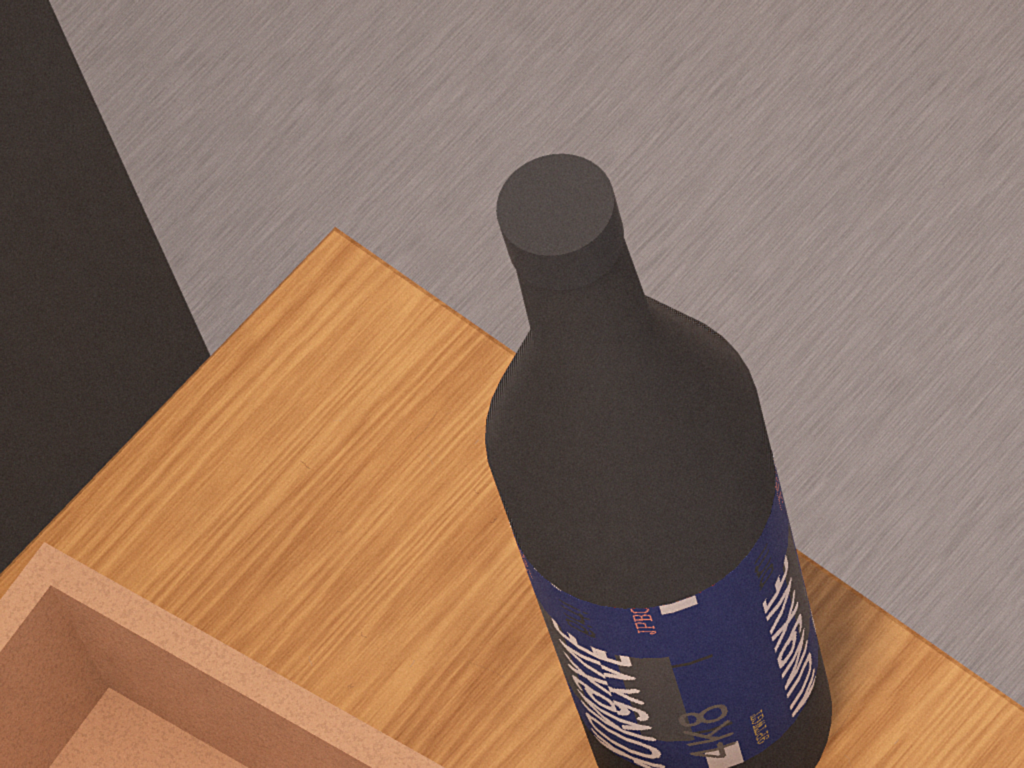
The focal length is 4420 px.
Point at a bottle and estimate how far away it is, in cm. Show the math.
Pixel: (647, 502)
Endpoints: (504, 506), (768, 438)
Apparent size = sqrt((768 - 504)**2 + (506 - 438)**2) = 273 px
Real size ~ 7.5 cm
Distance = focal length * real size / apparent size = 4420 * 7.5 / 273 = 121.4 cm
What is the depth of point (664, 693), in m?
1.264
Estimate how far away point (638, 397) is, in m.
1.159
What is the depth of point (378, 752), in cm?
129.4
